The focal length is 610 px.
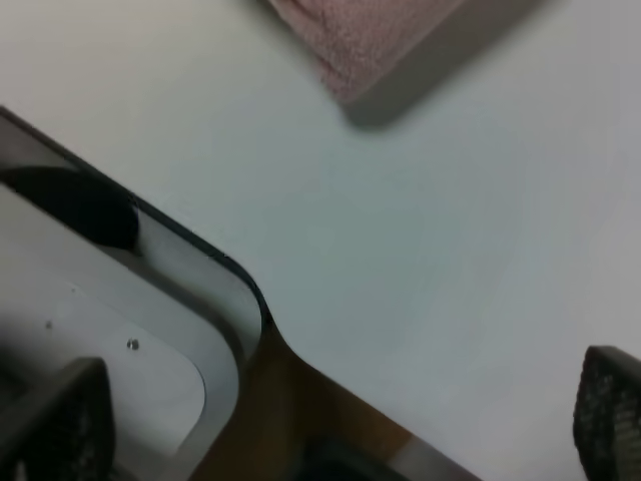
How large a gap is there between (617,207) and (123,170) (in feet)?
0.815

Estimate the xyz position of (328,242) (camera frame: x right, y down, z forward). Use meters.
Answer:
(0.003, 0.001, 0.314)

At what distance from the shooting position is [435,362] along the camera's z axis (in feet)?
1.069

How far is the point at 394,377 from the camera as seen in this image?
0.328 metres

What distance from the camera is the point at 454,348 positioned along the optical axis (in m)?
0.324

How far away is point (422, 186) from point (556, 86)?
79 millimetres

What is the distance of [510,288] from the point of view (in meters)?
0.318

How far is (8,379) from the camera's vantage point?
1.496 feet

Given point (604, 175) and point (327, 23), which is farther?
point (604, 175)

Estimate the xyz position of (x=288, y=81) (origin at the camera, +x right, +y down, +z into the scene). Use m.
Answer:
(-0.016, -0.078, 0.298)

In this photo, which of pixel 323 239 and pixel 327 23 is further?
pixel 323 239

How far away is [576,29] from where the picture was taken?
0.292 m

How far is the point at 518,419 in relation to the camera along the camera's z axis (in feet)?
1.087

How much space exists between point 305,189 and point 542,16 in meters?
0.139

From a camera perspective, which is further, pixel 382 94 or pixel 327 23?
pixel 382 94

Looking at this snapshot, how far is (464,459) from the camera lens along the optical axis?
336 millimetres

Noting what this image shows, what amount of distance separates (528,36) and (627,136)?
70mm

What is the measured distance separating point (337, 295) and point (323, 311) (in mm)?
11

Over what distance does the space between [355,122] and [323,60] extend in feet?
0.152

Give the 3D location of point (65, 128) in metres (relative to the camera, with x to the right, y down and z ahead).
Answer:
(-0.127, -0.055, 0.304)

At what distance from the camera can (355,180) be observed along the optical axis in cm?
30.8
